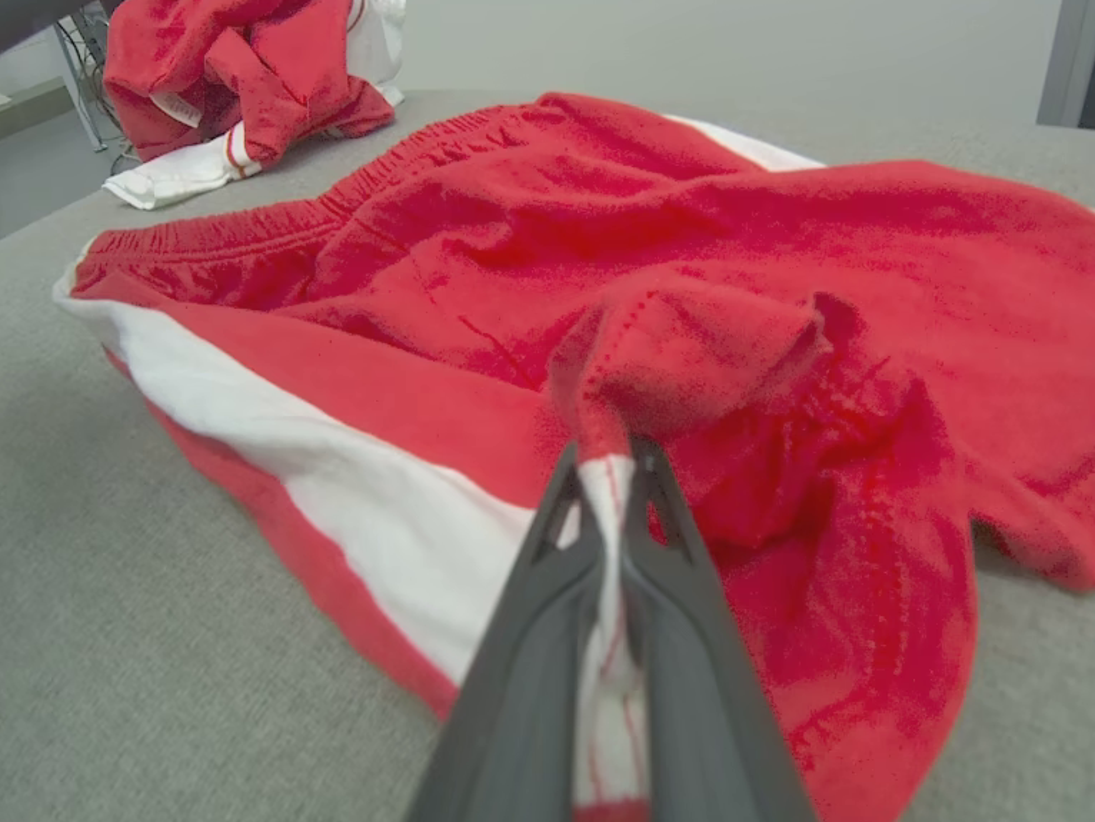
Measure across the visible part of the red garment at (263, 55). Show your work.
Real size ~ 14.9 cm
Edges: (115, 106), (348, 27)
Size in the image = sqrt((348 - 115)**2 + (106 - 27)**2) = 246 px
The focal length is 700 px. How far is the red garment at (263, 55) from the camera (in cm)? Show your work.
Depth = focal length * real size / size in the image = 700 * 14.9 / 246 = 42.4 cm
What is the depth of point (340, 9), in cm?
43.8
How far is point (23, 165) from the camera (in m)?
2.135
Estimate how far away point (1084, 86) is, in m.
0.581
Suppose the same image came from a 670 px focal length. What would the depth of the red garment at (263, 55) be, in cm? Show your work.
Depth = focal length * real size / size in the image = 670 * 14.9 / 246 = 40.6 cm
